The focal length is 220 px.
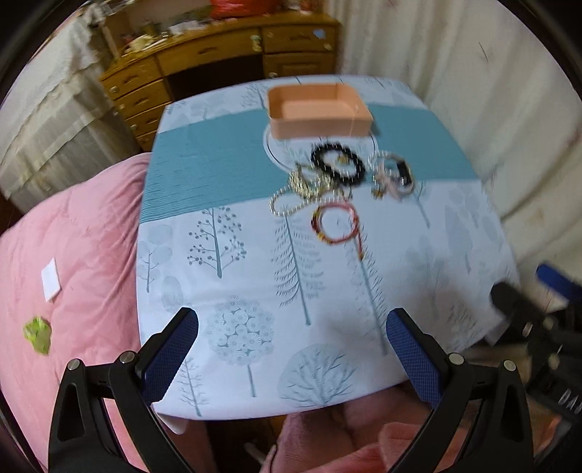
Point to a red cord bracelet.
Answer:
(337, 227)

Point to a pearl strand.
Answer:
(291,206)

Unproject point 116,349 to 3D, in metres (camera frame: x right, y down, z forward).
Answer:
(-0.398, 0.235, 0.359)

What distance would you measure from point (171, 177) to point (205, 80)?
99.6 centimetres

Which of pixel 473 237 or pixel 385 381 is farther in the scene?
pixel 473 237

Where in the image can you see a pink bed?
(73,237)

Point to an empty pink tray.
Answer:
(319, 113)

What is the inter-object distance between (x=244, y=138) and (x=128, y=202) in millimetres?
386

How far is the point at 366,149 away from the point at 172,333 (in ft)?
1.274

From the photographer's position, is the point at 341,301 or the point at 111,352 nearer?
the point at 341,301

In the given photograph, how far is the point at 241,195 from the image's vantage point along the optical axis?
0.321 m

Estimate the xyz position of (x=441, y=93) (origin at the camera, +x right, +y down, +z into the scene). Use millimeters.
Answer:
(371, -375, 352)

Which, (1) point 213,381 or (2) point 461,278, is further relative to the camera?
(2) point 461,278

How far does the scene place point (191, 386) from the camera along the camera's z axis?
8.96 inches

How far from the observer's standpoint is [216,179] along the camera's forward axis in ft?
1.093

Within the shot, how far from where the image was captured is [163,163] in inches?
13.91

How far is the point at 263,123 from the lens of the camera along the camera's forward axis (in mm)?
379

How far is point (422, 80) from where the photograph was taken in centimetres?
42.8

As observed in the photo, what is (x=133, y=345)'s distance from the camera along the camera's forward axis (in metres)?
0.382

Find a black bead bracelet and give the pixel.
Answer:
(337, 166)

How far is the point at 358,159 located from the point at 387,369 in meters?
0.311

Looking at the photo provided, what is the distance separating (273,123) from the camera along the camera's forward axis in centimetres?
32.5
